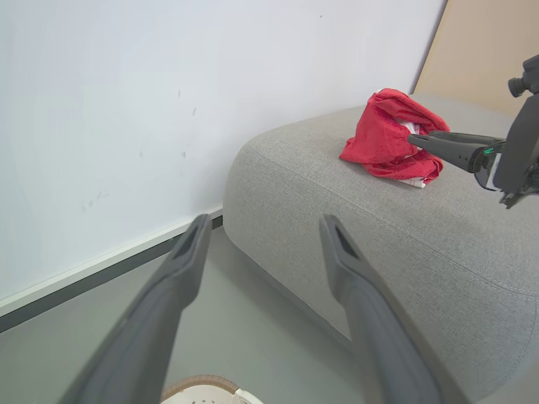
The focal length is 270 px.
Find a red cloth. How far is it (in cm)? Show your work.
Pixel: (378, 147)
Edge pixels: (360, 119), (441, 161)
Apparent span = √((441 - 360)² + (161 - 119)²) = 91 px
Actual span ≈ 13.9 cm
Distance = focal length × actual span / apparent span = 270 × 13.9 / 91 = 41.2 cm
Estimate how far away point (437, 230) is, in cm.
35.7
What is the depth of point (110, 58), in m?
0.400
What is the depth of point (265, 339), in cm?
54.2
